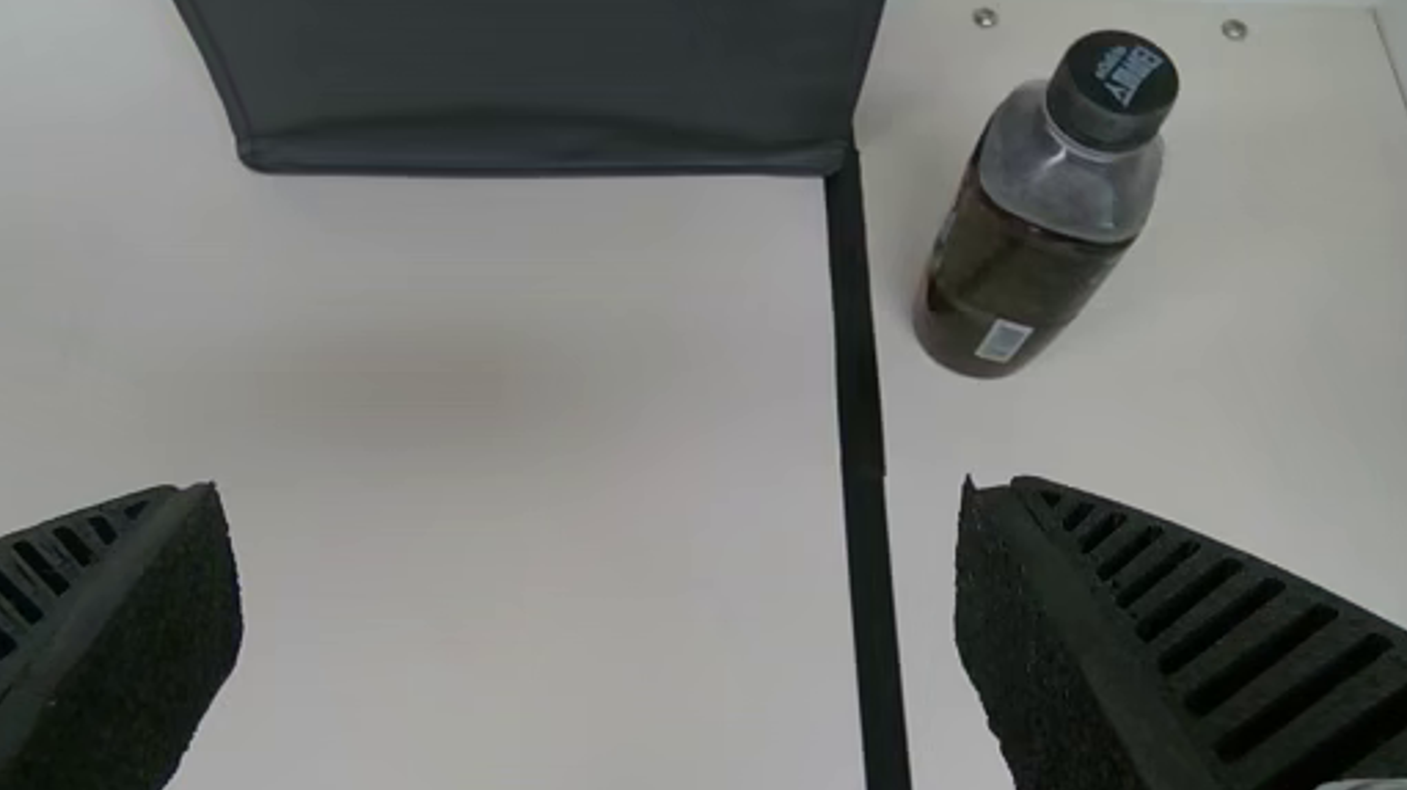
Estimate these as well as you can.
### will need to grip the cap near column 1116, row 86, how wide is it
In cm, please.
3.9

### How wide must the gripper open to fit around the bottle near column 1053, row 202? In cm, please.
6.4

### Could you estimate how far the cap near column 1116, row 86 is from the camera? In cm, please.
35.4

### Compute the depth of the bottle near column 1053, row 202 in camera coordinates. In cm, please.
38.1

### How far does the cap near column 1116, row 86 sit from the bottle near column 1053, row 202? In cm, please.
4.4

